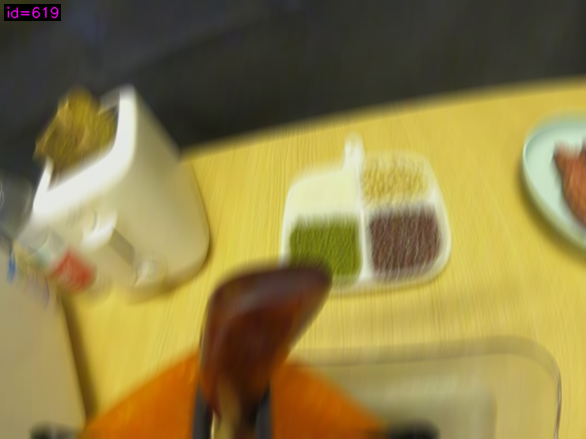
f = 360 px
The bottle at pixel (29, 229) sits 276 millimetres from the camera.
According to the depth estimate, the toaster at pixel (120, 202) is 263 millimetres from the camera.
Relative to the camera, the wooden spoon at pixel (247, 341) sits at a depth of 79 millimetres.
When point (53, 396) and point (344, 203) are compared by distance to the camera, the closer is point (53, 396).
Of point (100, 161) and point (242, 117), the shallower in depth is point (100, 161).
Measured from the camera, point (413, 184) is 349 millimetres away.
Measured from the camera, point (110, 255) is 289 millimetres away.
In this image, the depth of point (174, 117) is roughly 534 millimetres.
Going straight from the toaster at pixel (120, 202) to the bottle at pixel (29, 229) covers 120 millimetres.
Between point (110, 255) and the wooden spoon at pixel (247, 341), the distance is 261 millimetres.
